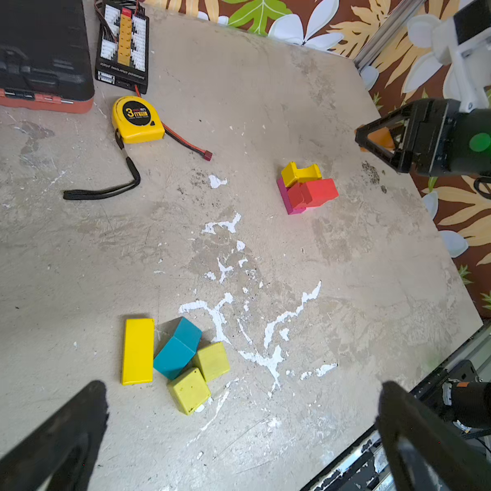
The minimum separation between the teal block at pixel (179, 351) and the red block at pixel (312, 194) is 229mm.
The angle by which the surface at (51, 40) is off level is 1 degree.
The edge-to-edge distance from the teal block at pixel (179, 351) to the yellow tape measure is 219mm.
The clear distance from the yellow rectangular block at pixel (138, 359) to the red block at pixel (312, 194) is 259mm.
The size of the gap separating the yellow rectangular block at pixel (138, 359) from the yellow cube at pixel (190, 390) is 17mm.
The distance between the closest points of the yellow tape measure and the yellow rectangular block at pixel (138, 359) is 207mm.
